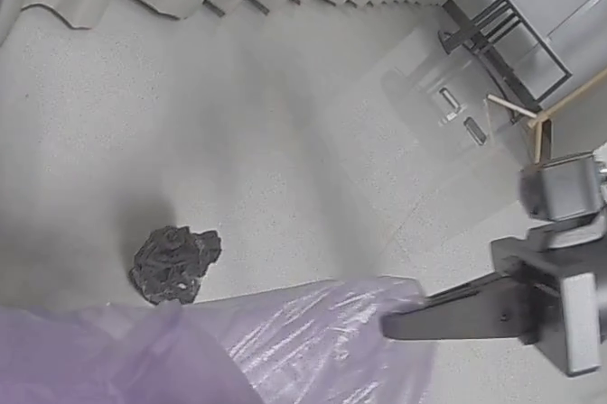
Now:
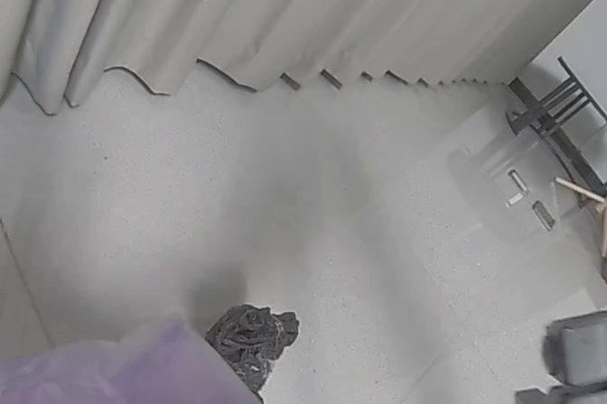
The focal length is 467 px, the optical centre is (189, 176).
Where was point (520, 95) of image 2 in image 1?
[453, 15]
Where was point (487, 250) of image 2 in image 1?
[419, 165]
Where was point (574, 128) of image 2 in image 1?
[507, 47]
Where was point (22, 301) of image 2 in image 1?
out of view
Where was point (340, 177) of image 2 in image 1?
[268, 100]
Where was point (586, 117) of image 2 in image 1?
[518, 37]
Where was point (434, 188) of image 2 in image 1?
[365, 107]
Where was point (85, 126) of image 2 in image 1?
[6, 66]
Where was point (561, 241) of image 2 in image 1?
[494, 156]
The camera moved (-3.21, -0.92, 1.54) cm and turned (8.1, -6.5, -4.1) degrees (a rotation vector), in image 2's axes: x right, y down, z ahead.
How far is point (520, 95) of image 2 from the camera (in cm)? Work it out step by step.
Match in image 1: (453, 15)
Lens distortion: too large to triangulate
Estimated depth ≈ 259.0 cm
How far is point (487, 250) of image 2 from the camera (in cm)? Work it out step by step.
Match in image 1: (419, 165)
Lens distortion: too large to triangulate
Estimated depth ≈ 117.1 cm
